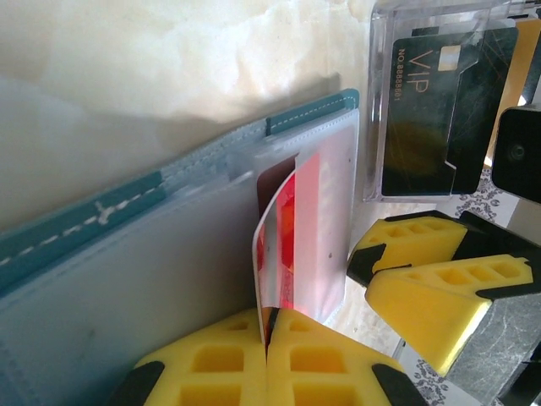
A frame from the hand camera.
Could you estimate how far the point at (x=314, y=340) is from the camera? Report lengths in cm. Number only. 7.2
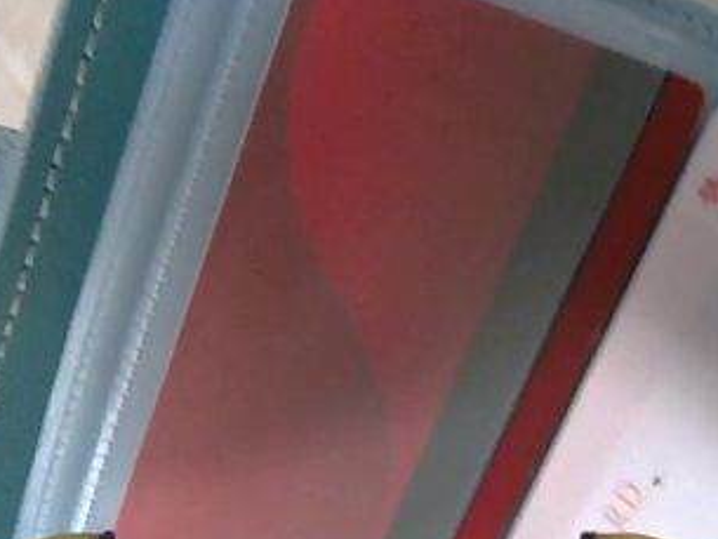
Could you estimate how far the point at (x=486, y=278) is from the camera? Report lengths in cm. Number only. 11.0
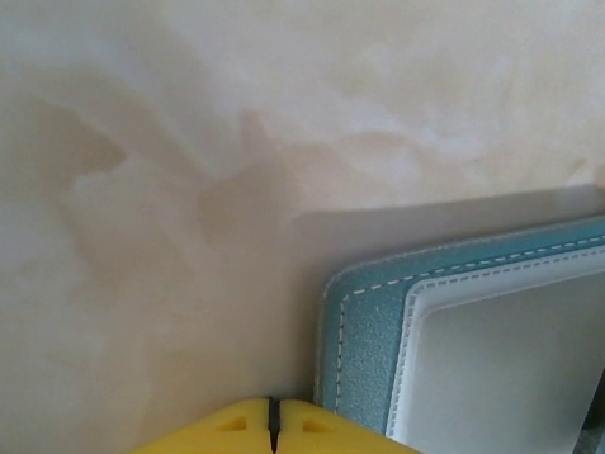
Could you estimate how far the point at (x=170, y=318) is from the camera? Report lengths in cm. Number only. 7.6
